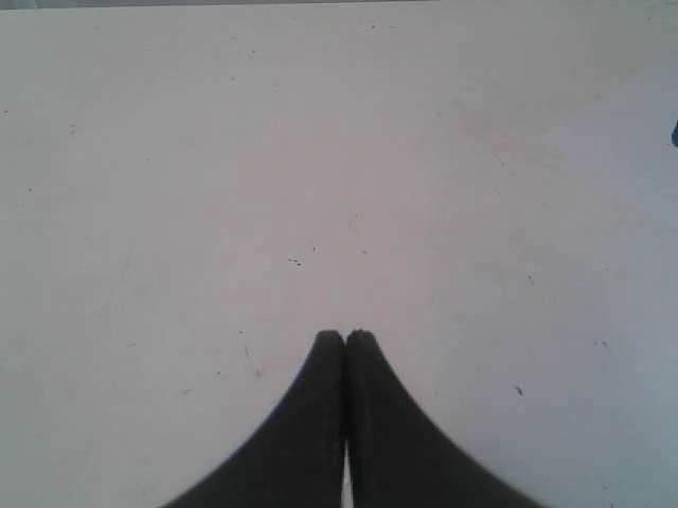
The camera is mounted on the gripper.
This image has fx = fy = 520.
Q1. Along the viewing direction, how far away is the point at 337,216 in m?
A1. 0.346 meters

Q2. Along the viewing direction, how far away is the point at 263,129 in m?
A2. 0.428 meters

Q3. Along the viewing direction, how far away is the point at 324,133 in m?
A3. 0.423 meters

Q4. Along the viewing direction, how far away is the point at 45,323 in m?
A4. 0.286 meters

